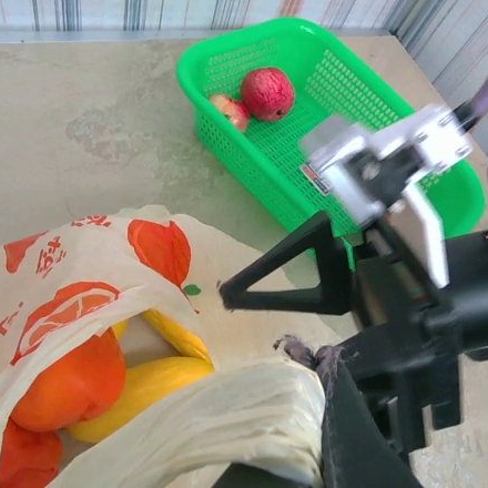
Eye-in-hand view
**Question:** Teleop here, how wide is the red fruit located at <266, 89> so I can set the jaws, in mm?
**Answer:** About 69 millimeters.

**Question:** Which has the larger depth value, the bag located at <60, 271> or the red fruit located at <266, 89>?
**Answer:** The red fruit is more distant.

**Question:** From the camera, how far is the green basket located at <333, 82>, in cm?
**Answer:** Looks like 62.8 centimeters.

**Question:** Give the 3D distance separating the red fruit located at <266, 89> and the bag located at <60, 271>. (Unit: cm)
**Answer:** approx 36.7 centimeters

